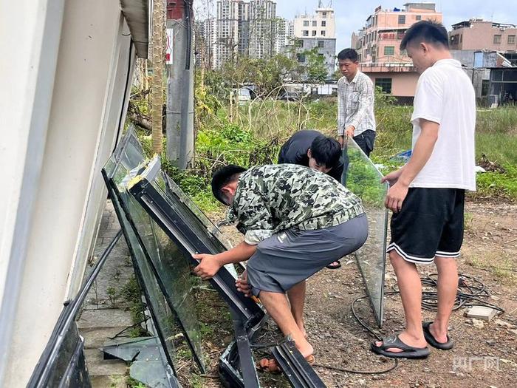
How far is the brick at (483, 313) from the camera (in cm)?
428.1
